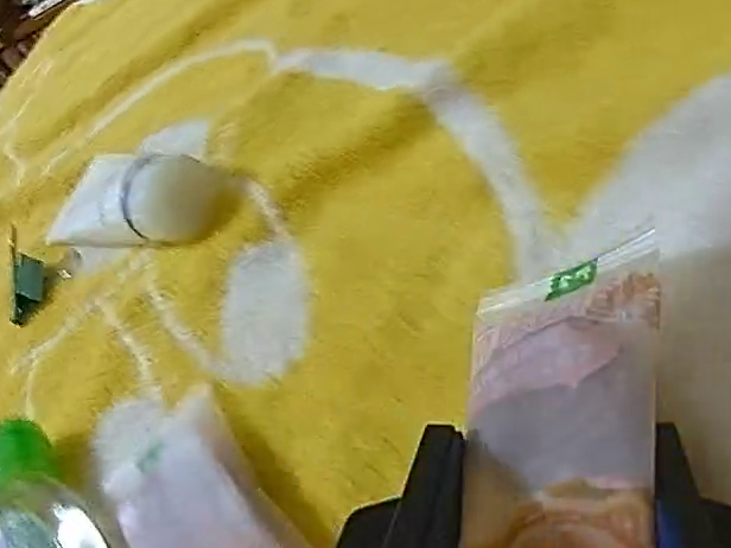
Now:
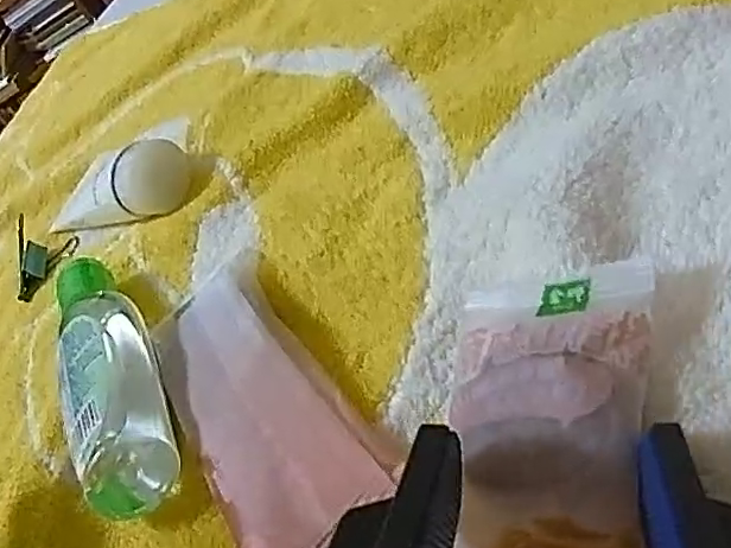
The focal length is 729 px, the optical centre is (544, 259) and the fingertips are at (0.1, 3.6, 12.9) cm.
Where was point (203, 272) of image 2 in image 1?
[235, 329]
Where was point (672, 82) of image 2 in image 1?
out of view
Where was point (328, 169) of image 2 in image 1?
[390, 210]
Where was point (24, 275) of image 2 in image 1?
[17, 295]
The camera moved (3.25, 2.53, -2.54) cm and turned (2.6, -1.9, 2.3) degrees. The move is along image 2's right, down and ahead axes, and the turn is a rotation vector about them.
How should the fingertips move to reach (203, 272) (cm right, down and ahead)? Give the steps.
Same point in image 1: (235, 329)
Lens distortion: large, but it has little effect on this depth
Corrected for the turn = (235, 329) rotated by (-2.6, 1.9, -2.3) degrees = (265, 373)
Shift in y = 373 − 272 = 101 px
Pixels from centre = 373 − 259 = 114 px
Depth = (focal length × move down − pixels from centre × move ahead) / shift = (729 × 2.53 − 114 × (-2.54)) / 101 = (1844.37 − (-289.56)) / 101 = 2133.93 / 101 = 21.1 cm
Right of the camera ≈ -10.7 cm
Down from the camera ≈ 0.4 cm
Offset = (right, down, depth) − fingertips = (-10.7, 0.4, 21.1) − (0.1, 3.6, 12.9) = (-10.8, -3.2, 8.2) cm
Between the fingers? no
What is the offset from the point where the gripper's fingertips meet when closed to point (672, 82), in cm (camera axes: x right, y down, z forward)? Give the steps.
Same point in image 1: out of view, so can't triangulate
Depth ≈ 19.0 cm
Right of the camera ≈ 3.4 cm
Down from the camera ≈ -4.8 cm
Offset = (right, down, depth) − fingertips = (3.4, -4.8, 19.0) − (0.1, 3.6, 12.9) = (3.3, -8.4, 6.1) cm
Between the fingers? no
